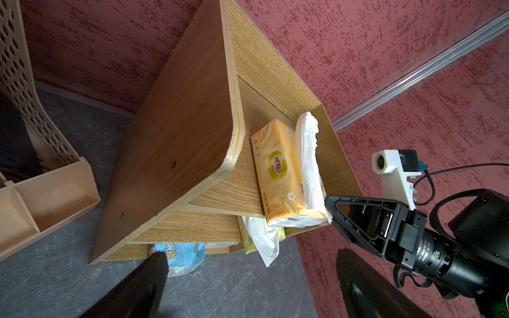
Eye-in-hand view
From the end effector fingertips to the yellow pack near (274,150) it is 156 millimetres.
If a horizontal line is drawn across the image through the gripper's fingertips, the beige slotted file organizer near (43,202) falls above it.
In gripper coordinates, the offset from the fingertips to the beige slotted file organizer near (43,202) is 350 millimetres to the left, 108 millimetres down and 171 millimetres forward.
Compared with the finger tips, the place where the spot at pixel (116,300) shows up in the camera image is lower.
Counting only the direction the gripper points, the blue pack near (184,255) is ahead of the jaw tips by 189 millimetres.
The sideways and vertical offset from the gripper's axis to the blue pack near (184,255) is 145 millimetres to the left and 258 millimetres down.
